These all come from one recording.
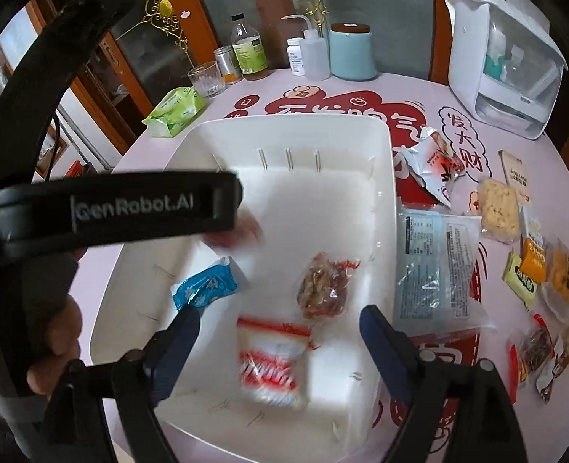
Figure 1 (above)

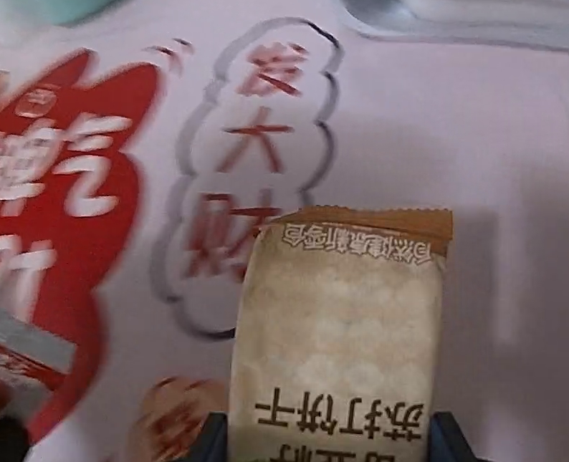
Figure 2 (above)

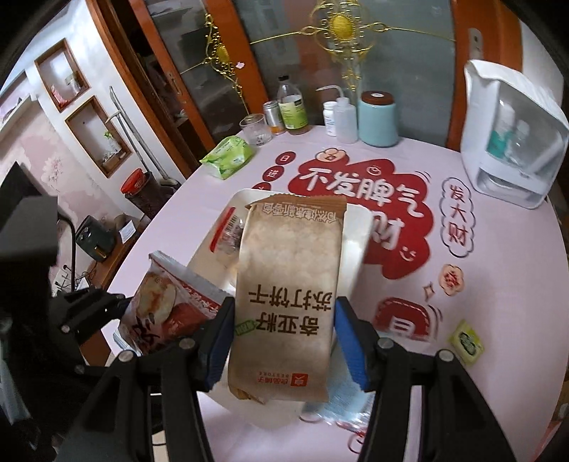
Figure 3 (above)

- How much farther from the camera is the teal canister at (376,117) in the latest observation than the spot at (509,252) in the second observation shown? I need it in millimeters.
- 246 mm.
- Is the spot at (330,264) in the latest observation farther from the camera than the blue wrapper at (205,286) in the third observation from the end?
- No.
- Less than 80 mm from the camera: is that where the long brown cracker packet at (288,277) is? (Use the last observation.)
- No.
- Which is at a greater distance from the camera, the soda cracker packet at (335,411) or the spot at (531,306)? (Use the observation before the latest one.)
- The spot at (531,306).
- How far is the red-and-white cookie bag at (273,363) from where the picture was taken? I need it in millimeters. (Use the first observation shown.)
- About 181 mm.
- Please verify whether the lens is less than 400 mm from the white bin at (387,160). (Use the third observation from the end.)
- Yes.
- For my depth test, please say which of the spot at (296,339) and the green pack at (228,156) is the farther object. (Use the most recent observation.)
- The green pack at (228,156).
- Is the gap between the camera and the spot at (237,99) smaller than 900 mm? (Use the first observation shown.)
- Yes.
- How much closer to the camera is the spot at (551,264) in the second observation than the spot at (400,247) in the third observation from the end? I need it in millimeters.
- 37 mm.
